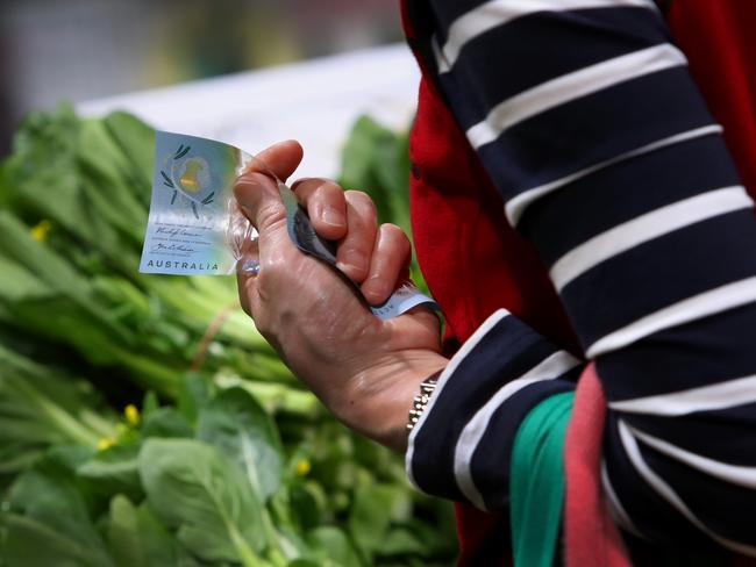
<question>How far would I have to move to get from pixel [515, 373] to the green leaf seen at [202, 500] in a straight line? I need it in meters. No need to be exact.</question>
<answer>Approx. 0.34 meters.</answer>
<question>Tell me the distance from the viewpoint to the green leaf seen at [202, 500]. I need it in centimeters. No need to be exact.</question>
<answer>Approx. 81 centimeters.</answer>
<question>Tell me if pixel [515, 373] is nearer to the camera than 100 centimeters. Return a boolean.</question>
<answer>True</answer>
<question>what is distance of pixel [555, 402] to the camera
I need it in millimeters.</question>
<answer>Approx. 498 millimeters.</answer>
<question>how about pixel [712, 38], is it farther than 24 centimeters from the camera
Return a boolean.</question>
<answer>True</answer>
